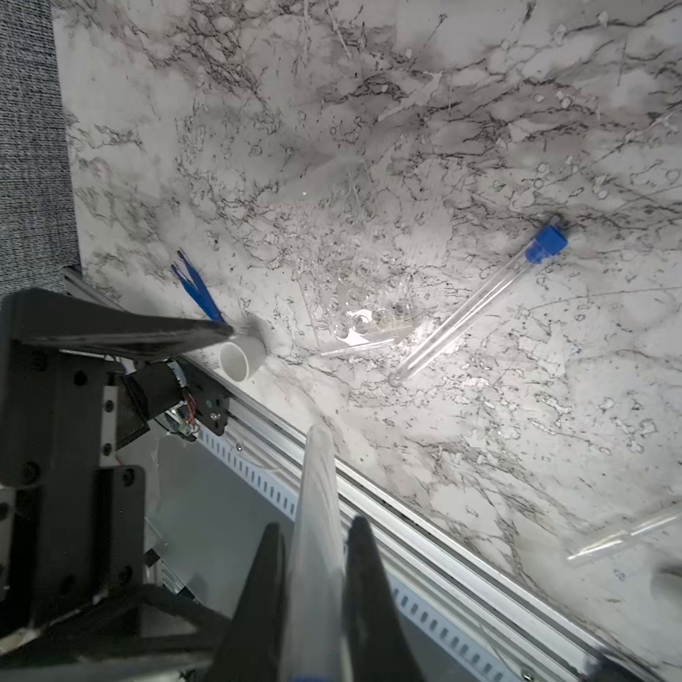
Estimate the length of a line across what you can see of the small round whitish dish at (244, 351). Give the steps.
True size ≈ 5.0 cm
Edges: (224, 371), (259, 340)
Size in the image = √((259 - 224)² + (371 - 340)²) = 47 px
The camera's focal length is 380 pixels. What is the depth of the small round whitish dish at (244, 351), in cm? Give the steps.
Depth = focal length × true size / size in the image = 380 × 5.0 / 47 = 40.4 cm
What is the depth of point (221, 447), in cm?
52.2
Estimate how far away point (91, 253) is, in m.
0.590
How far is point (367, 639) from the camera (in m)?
0.061
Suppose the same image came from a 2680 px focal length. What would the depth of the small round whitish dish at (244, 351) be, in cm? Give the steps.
Depth = focal length × true size / size in the image = 2680 × 5.0 / 47 = 285.1 cm
